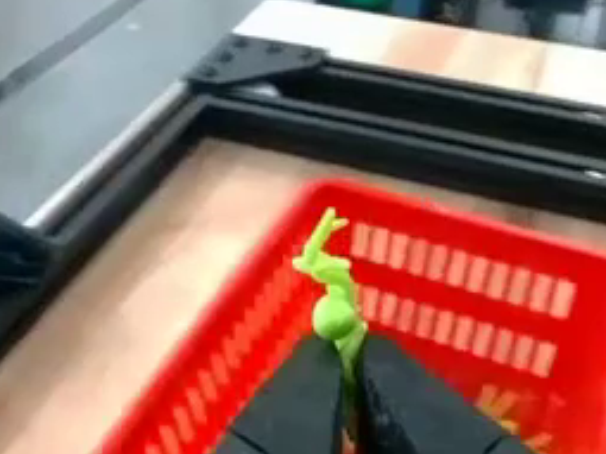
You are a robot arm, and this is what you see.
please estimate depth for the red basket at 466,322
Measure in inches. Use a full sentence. The distance between the lens and the red basket at 466,322 is 10.7 inches.
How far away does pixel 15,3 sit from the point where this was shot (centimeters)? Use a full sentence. The camera is separated from pixel 15,3 by 273.1 centimeters.
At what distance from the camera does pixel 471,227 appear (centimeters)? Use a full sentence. Pixel 471,227 sits 26.0 centimeters from the camera.
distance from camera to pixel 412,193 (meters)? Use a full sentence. The camera sees pixel 412,193 at a depth of 0.368 meters.
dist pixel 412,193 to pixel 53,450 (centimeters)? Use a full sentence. A straight line from pixel 412,193 to pixel 53,450 would be 20.0 centimeters long.
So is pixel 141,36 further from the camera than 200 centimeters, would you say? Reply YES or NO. YES
